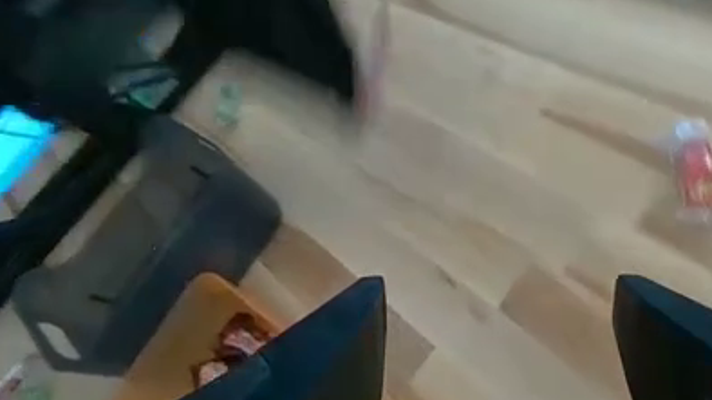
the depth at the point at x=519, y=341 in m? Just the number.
0.354
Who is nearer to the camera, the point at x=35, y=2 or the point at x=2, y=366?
point at x=2, y=366
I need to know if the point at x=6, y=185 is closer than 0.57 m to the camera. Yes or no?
no
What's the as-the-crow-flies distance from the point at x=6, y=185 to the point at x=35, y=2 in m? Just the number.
0.265
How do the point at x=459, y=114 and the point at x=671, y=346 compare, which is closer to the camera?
point at x=671, y=346
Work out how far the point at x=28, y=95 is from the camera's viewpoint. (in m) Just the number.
0.597
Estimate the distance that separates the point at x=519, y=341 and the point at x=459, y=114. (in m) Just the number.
0.194
